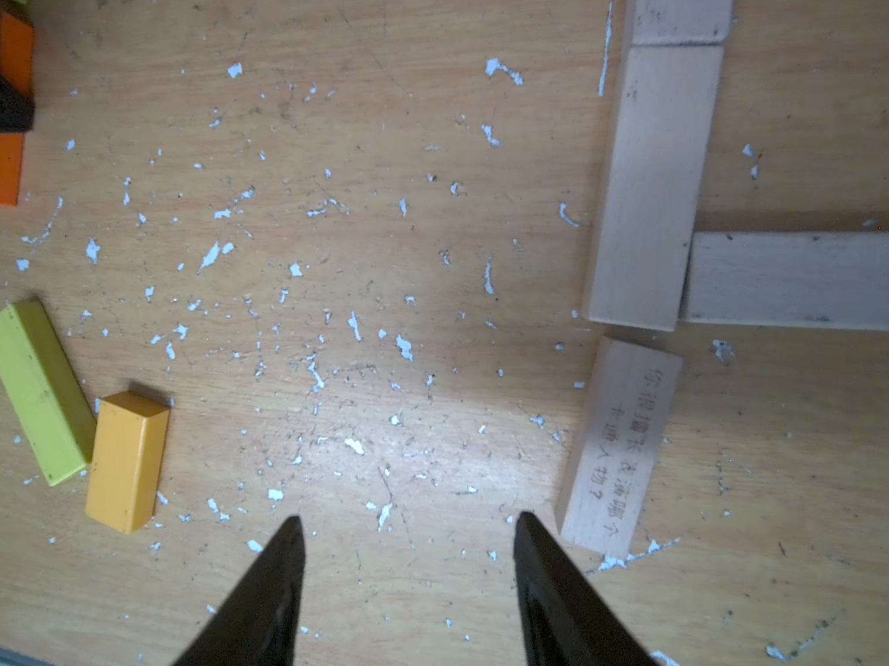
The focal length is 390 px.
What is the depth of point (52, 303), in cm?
21.6
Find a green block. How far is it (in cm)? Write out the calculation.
Pixel: (25, 351)
Edges: (6, 307), (80, 470)
Apparent span = sqrt((80 - 6)^2 + (470 - 307)^2) = 179 px
Physical span ≈ 8.9 cm
Distance from the camera = focal length * physical span / apparent span = 390 * 8.9 / 179 = 19.4 cm
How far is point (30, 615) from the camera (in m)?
0.238
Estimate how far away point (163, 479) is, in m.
0.208
